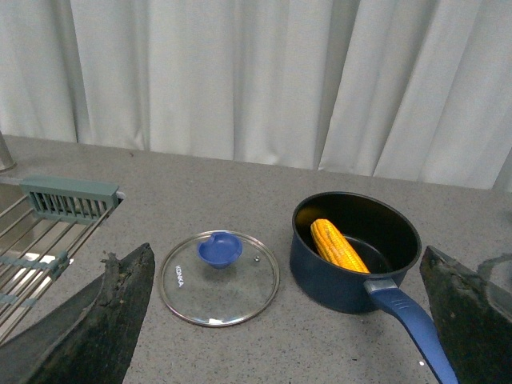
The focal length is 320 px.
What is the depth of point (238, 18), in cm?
58.8
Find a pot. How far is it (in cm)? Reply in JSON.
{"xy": [379, 232], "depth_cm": 49.1}
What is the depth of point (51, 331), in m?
0.06
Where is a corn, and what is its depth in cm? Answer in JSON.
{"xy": [333, 247], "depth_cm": 43.2}
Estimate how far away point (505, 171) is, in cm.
69.5
